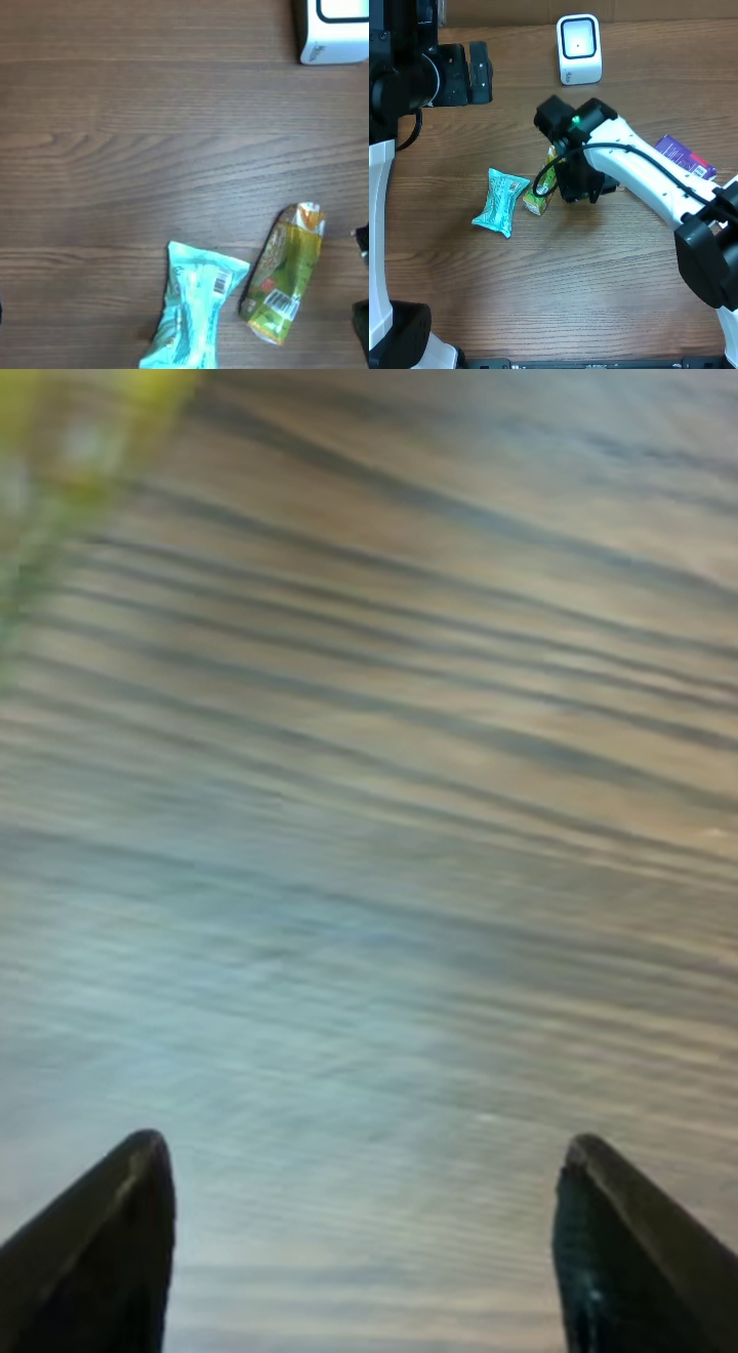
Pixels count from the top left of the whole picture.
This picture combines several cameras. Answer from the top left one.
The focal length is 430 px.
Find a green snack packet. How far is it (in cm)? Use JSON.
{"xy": [284, 272], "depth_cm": 42.4}
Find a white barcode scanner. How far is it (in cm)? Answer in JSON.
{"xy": [343, 0], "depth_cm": 46.7}
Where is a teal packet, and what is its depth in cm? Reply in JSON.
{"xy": [187, 327], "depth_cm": 41.4}
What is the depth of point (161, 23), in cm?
52.0
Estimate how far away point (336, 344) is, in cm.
45.6
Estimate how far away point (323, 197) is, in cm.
49.1
